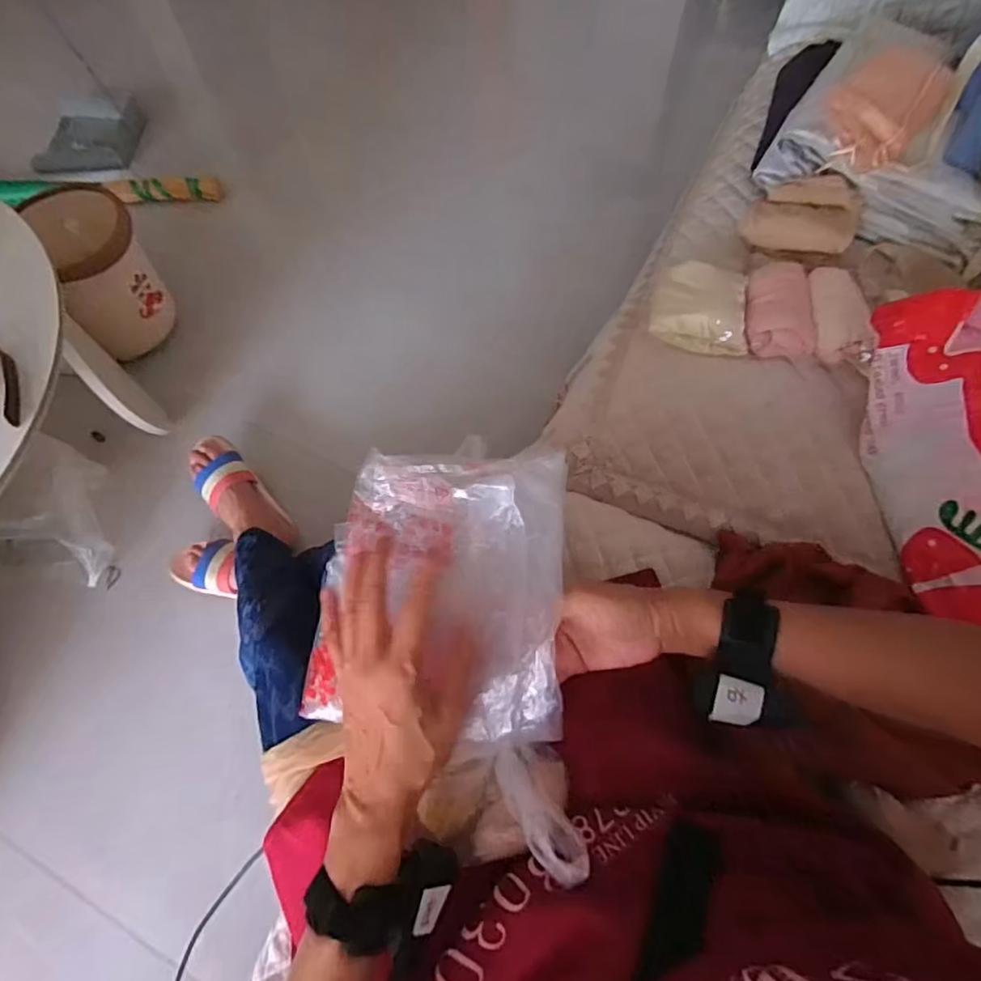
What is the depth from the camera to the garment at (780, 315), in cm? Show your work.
Edges: (780, 260), (780, 358)
Actual span across the line of sight ≈ 10.9 cm
Span in pixels = 358 - 260 = 98 px
Focal length ≈ 570 px
Depth = focal length · actual span / span in pixels = 570 · 10.9 / 98 = 63.4 cm
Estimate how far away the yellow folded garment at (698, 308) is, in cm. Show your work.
Edges: (649, 308), (745, 308)
Actual span across the line of sight ≈ 10.9 cm
Span in pixels = 745 - 649 = 96 px
Depth = focal length · actual span / span in pixels = 570 · 10.9 / 96 = 64.7 cm
